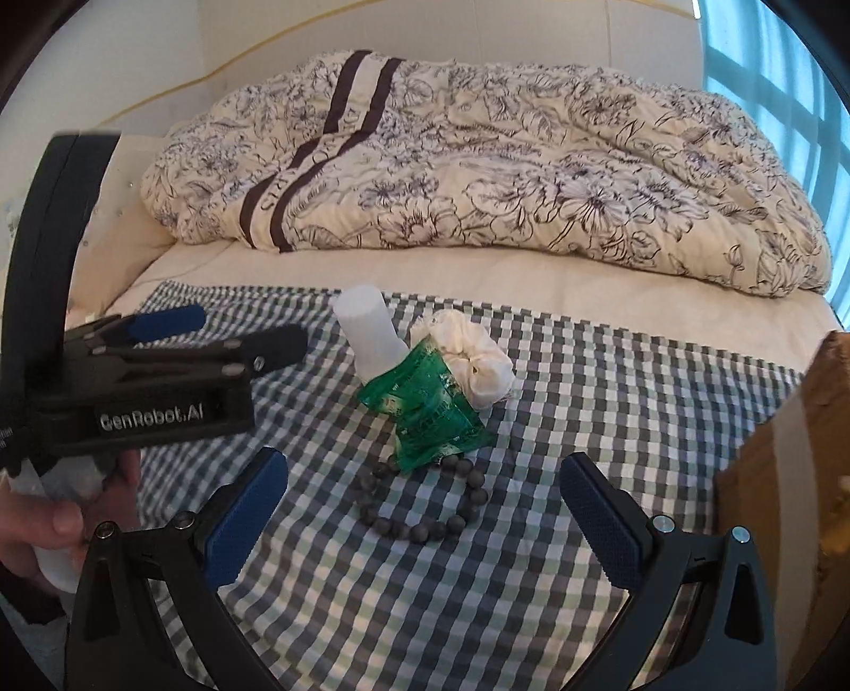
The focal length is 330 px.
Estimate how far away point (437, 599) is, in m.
0.156
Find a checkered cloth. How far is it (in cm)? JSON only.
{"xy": [338, 605], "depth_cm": 15.7}
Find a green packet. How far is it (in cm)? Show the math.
Pixel: (438, 423)
Edge pixels: (393, 369), (449, 454)
Span in pixels = √((449 − 393)² + (454 − 369)²) = 102 px
Actual span ≈ 6.9 cm
Depth = focal length × actual span / span in pixels = 330 × 6.9 / 102 = 22.3 cm
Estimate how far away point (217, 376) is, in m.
0.085
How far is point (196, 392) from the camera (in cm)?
8.2
